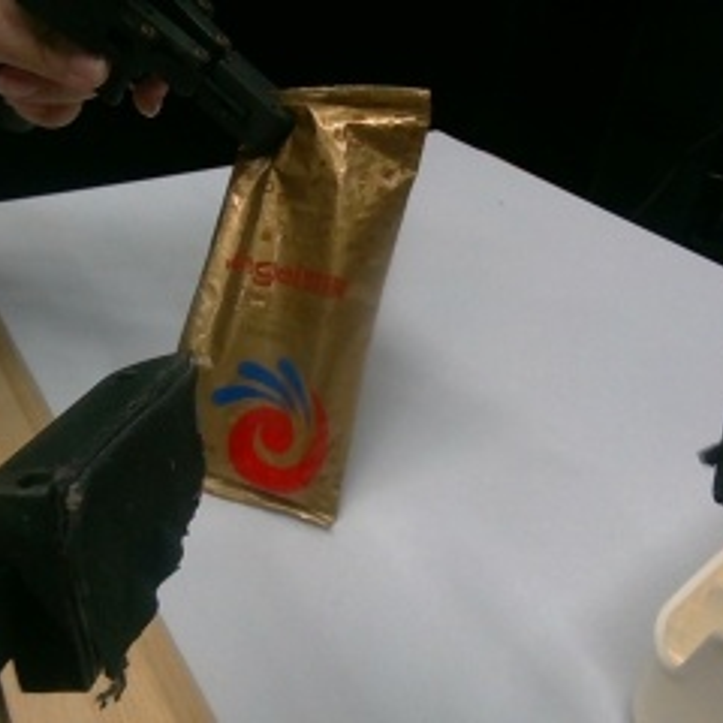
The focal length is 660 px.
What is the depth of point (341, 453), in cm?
29.3
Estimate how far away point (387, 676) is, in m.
0.24
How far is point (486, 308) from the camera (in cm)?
45.7
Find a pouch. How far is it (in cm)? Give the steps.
Pixel: (296, 308)
Edges: (242, 501), (340, 85)
Size in the image = √((340 − 242)² + (501 − 85)²) = 427 px
Actual size ≈ 18.9 cm
Distance = focal length × actual size ÷ size in the image = 660 × 18.9 ÷ 427 = 29.2 cm
